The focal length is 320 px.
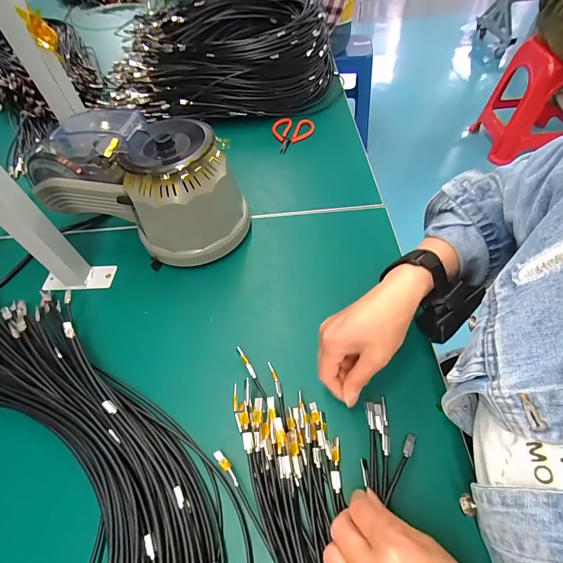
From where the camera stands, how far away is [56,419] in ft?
1.045

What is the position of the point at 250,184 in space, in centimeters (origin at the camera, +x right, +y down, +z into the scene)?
(-5.4, -17.0, 55.3)

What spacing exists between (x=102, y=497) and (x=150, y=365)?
0.130 meters

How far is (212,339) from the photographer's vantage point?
38.5 centimetres

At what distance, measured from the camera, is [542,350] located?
7.54 inches

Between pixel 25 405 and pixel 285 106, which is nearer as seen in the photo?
pixel 25 405

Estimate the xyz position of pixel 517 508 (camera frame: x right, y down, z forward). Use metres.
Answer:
(0.145, 0.139, 0.194)

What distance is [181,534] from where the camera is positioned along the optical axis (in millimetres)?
258

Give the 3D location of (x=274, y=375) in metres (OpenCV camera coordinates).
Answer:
(-0.007, 0.105, 0.351)

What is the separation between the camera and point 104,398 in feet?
1.049

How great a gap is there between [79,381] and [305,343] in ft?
0.813

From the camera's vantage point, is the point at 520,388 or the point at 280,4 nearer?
the point at 520,388

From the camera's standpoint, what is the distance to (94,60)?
997 millimetres

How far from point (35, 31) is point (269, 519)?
57.7 centimetres

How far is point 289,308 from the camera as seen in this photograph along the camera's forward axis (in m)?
0.407

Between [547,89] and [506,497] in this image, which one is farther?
[547,89]

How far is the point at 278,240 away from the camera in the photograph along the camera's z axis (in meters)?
0.473

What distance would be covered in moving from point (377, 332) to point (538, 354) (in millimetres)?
111

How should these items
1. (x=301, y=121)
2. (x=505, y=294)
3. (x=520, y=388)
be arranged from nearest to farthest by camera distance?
(x=520, y=388) → (x=505, y=294) → (x=301, y=121)

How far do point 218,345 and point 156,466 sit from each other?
13.6cm

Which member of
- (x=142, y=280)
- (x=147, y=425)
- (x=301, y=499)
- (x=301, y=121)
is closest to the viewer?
(x=301, y=499)

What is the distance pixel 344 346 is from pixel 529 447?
138 millimetres

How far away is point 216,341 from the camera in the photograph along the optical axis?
38.4 cm
